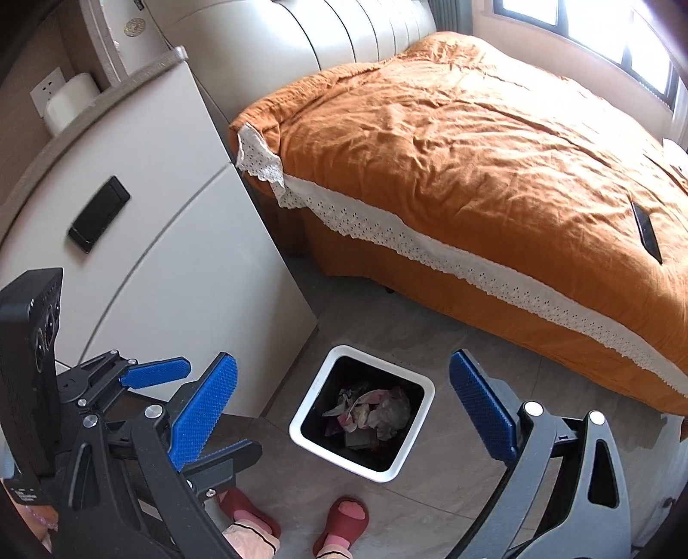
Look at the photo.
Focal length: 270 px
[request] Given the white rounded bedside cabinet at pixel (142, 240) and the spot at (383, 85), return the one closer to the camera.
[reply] That's the white rounded bedside cabinet at pixel (142, 240).
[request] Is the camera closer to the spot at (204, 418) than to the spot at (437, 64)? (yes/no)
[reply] Yes.
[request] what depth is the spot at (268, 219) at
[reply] Around 72.7 centimetres.
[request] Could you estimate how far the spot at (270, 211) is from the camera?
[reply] 69.2 centimetres or so.
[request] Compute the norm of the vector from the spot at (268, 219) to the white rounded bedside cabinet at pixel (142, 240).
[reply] It comes to 52.3 centimetres.
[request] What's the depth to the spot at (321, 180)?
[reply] Maybe 46.9 centimetres.
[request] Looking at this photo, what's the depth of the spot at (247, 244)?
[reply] About 38.2 centimetres from the camera.
